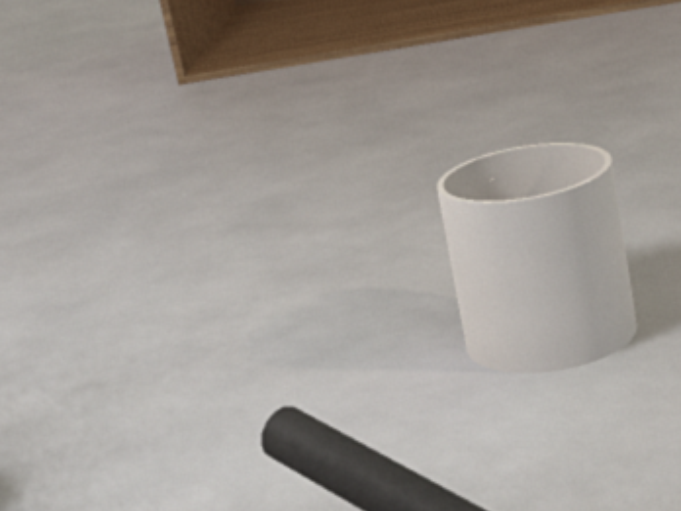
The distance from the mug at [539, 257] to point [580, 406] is 7.3 centimeters.
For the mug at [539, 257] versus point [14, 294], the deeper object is point [14, 294].
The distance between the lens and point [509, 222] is 82.1 centimeters.
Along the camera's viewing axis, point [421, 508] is 61.9 centimeters out.
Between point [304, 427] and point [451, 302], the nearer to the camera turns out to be point [304, 427].
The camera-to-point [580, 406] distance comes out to 80.4 centimeters.
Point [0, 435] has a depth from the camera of 89.7 centimeters.
